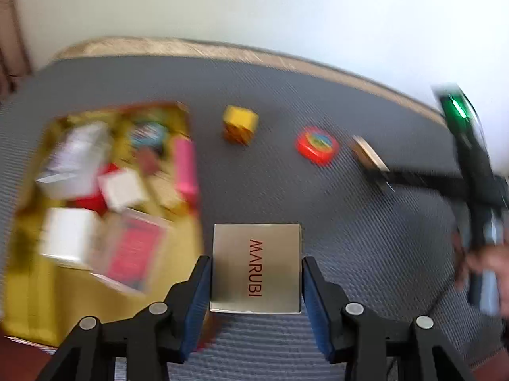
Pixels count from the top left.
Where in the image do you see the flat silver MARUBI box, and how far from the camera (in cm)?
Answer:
(256, 268), 11 cm
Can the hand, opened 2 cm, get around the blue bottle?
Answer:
This image doesn't seem to have a blue bottle in it.
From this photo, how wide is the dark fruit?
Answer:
I can't spot any dark fruit.
